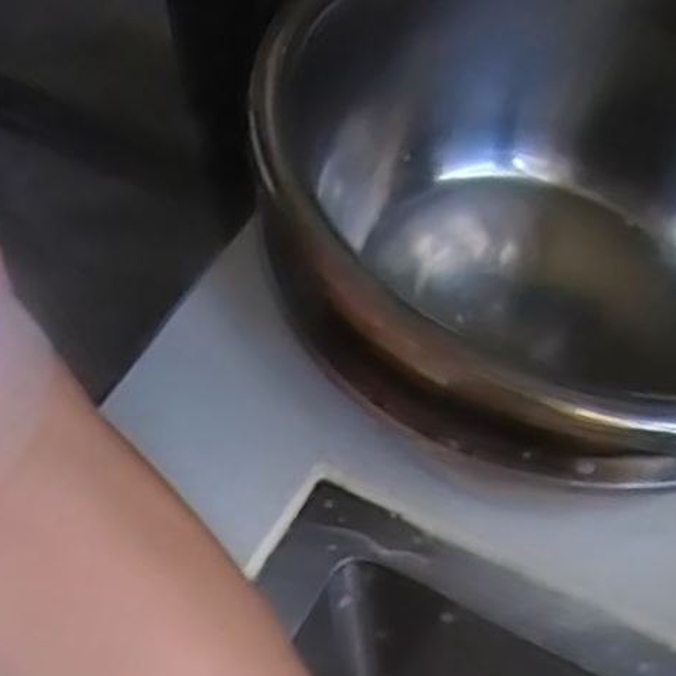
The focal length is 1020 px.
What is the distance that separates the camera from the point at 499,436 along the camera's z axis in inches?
10.48

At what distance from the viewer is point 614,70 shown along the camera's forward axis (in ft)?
1.19

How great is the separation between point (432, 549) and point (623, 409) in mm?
134

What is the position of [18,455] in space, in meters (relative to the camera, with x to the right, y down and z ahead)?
(-0.077, 0.029, 0.254)

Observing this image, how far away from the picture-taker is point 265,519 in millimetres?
359

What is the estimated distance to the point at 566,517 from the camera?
34.3cm

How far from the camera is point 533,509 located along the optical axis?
0.35 meters

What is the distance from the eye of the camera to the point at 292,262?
278 millimetres

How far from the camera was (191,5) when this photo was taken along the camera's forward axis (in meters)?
0.77

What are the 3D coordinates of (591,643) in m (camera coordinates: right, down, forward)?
(0.083, 0.100, 0.320)

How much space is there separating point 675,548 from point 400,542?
0.09 meters

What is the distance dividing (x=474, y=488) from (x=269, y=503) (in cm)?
7.3

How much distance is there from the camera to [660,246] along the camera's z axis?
0.38 metres

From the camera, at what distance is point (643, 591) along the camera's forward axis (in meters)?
0.33

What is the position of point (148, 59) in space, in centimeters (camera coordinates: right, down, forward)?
(-31.4, -46.3, 180.7)
